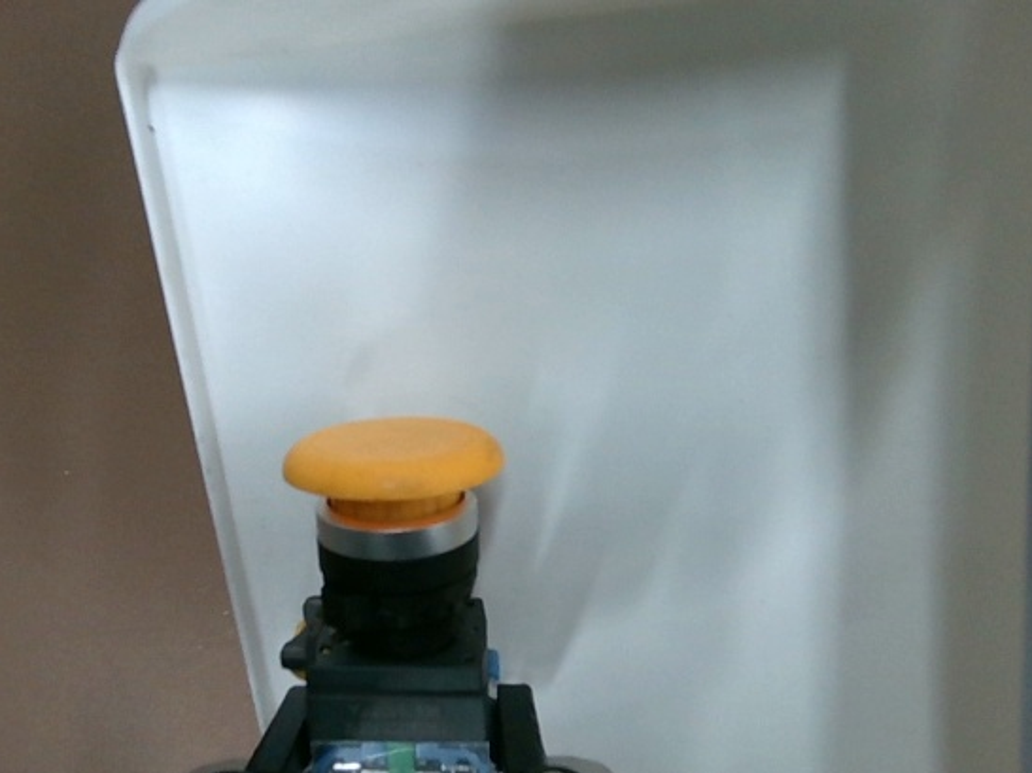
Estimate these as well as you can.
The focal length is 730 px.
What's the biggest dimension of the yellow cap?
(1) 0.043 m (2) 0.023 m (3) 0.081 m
1
